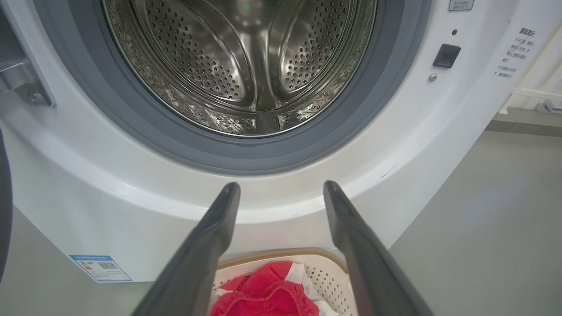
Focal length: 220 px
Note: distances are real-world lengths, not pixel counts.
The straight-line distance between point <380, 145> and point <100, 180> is 34.6 centimetres.
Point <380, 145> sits 27.3 centimetres from the camera.
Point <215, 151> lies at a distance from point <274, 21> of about 37.3 centimetres.
